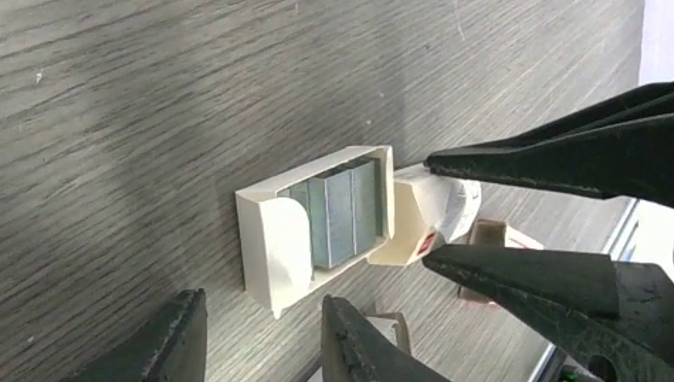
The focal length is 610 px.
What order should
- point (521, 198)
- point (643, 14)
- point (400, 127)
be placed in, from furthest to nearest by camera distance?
point (643, 14)
point (521, 198)
point (400, 127)

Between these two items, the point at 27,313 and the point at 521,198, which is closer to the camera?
the point at 27,313

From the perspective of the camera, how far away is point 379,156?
18.9 centimetres

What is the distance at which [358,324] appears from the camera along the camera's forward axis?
116 millimetres

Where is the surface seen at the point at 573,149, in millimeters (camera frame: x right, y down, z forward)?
(62, -10, 169)

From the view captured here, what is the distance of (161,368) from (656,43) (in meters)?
0.618

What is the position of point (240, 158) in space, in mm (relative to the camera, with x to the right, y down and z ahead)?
(-25, -8, 158)

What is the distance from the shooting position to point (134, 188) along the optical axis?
130mm

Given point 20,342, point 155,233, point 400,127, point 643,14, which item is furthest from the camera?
point 643,14

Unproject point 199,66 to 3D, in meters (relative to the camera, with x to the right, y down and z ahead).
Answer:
(-0.032, -0.029, 0.143)

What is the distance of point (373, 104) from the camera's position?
0.210 metres

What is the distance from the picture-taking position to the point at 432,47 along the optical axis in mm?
241

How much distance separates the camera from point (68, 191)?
116mm

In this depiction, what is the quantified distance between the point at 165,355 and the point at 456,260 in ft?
0.451

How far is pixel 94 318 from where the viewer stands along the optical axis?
12.4 centimetres

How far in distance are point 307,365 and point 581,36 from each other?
315 mm

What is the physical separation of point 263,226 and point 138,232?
30 millimetres

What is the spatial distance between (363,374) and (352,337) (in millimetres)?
19

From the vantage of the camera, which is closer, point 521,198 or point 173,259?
point 173,259

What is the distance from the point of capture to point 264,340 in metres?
0.174

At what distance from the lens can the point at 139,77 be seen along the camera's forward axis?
0.422 feet

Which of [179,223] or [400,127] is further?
[400,127]

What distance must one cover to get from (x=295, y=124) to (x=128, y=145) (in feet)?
0.192
